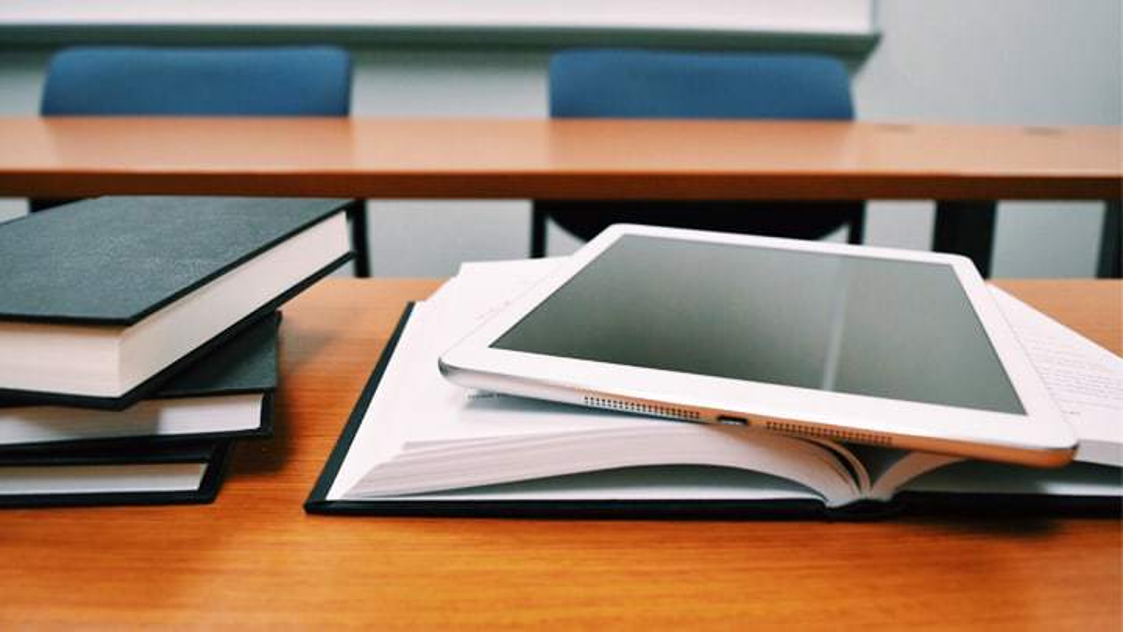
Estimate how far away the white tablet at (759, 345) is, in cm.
34.2
